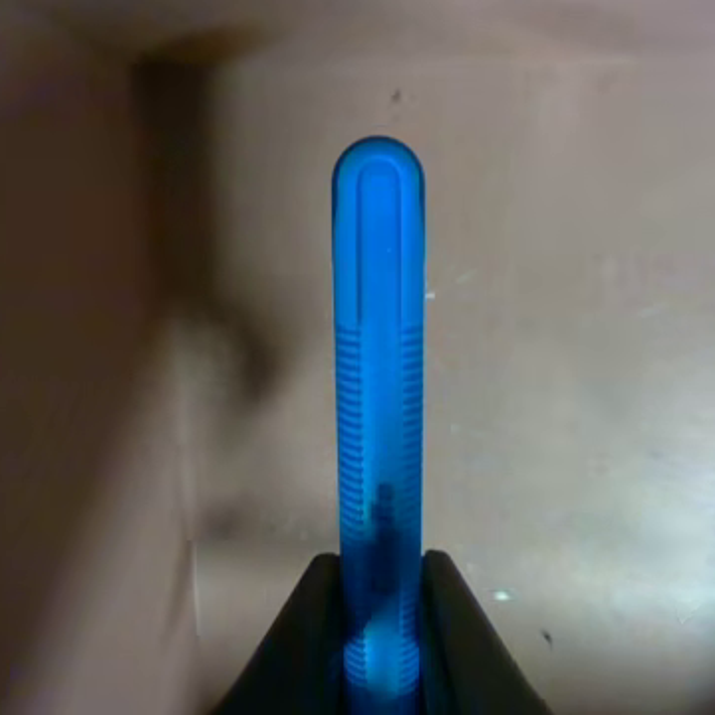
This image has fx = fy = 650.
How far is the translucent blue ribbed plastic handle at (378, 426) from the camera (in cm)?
7.7
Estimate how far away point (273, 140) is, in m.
0.124
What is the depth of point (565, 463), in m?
0.134
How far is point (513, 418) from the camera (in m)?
0.133
